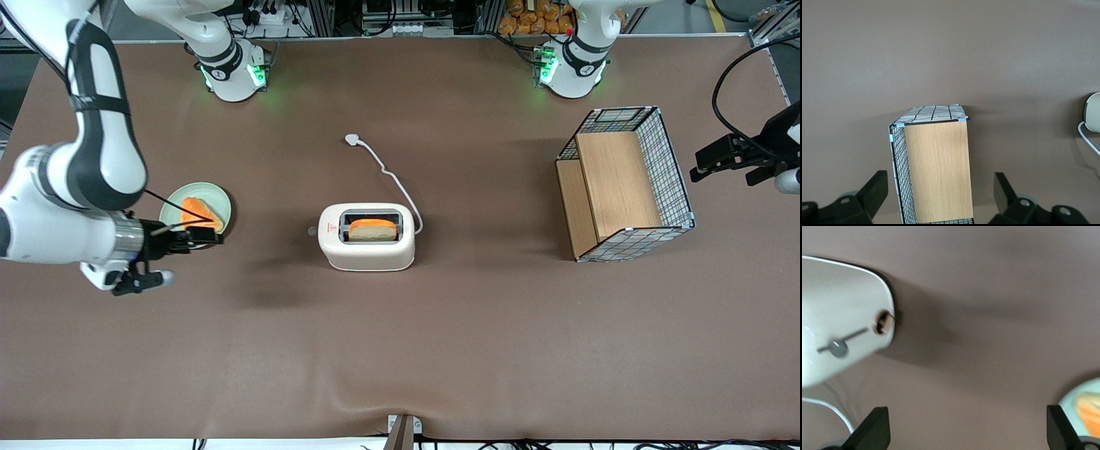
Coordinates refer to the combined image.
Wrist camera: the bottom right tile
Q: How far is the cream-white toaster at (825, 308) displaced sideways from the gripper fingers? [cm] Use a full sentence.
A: The lateral offset of the cream-white toaster at (825, 308) from the gripper fingertips is 18.5 centimetres to the left.
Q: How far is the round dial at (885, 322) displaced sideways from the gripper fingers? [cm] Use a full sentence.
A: The lateral offset of the round dial at (885, 322) from the gripper fingertips is 14.5 centimetres to the left.
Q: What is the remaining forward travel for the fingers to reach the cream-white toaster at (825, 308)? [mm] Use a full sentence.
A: The fingertips would draw even with the cream-white toaster at (825, 308) after a forward move of 168 millimetres.
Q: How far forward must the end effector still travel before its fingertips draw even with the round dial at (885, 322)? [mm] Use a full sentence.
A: Depth-wise, along the approach, the round dial at (885, 322) lies in front of the fingers by 248 millimetres.
